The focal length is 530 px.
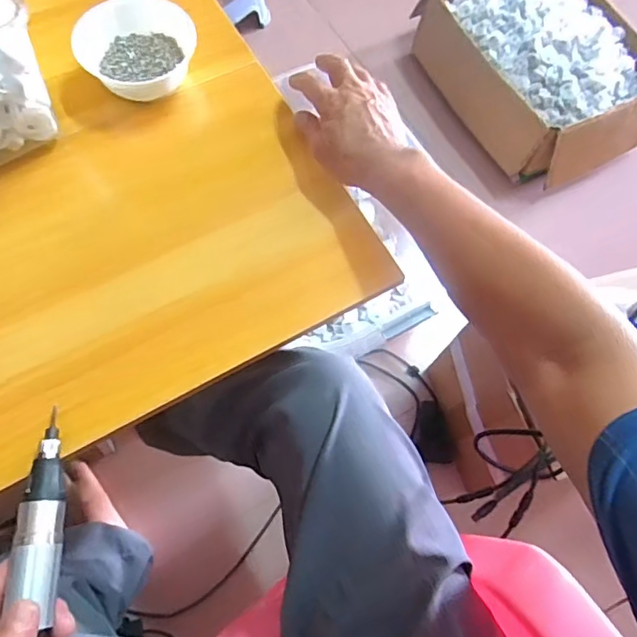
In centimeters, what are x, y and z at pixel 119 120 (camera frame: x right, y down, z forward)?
(-20.7, -20.6, 54.5)

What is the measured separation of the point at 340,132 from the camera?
46.8 cm

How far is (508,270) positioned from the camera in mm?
351

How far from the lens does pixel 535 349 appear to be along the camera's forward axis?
0.343m

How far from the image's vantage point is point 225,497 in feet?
2.898

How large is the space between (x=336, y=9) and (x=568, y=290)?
211.0cm

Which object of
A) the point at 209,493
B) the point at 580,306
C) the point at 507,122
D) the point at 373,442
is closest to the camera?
the point at 580,306

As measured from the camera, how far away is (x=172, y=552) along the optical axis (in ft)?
2.789

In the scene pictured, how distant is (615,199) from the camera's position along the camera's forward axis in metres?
1.073

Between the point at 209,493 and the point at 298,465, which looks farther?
the point at 209,493

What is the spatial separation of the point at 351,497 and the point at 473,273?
0.695ft

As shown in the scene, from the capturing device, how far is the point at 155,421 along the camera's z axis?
0.704 metres

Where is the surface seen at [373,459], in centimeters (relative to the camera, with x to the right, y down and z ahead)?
(4.7, 12.0, 45.0)

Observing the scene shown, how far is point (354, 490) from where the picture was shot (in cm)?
44.5

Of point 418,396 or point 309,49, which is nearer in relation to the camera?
point 418,396

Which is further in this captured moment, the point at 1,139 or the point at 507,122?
the point at 507,122

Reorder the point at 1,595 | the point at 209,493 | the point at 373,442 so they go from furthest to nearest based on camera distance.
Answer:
1. the point at 209,493
2. the point at 373,442
3. the point at 1,595

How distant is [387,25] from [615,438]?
86.70 inches

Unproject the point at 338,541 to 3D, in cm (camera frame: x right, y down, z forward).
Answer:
(1.7, 18.7, 44.2)

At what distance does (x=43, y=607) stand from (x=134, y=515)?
20.95 inches

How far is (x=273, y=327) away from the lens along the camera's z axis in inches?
19.68

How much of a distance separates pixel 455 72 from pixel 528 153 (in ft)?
0.731

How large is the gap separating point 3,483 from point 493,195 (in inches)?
38.57
